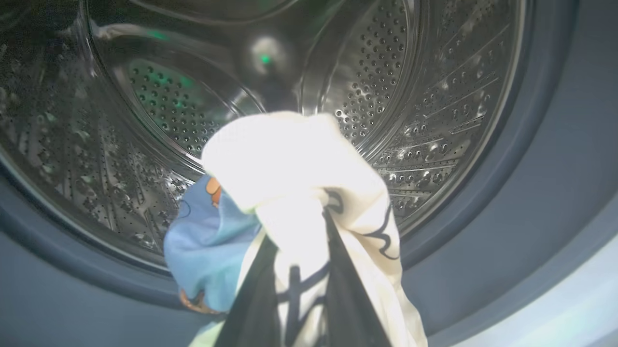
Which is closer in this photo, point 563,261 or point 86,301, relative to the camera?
point 563,261

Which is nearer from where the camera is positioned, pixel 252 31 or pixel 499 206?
pixel 499 206

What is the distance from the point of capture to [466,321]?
0.127 meters

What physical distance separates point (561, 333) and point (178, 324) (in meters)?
0.266

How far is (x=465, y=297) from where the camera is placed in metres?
0.132

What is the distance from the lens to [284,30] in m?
0.318

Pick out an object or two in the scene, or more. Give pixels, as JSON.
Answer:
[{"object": "cream garment", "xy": [289, 154]}, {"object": "steel drum", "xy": [411, 73]}]

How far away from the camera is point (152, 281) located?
0.624ft

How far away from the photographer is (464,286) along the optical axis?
0.135 m

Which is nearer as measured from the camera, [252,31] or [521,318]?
[521,318]

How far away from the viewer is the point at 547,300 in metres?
0.126

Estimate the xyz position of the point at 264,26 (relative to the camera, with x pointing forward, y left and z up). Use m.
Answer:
(0.312, 0.063, 0.216)

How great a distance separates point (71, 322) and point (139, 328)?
40mm

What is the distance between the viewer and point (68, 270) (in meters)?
0.150

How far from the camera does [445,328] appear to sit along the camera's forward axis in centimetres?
13.4

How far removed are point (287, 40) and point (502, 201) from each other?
326 mm

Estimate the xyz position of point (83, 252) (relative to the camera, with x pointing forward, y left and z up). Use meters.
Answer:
(0.166, 0.169, -0.050)

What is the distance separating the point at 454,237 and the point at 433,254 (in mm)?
20
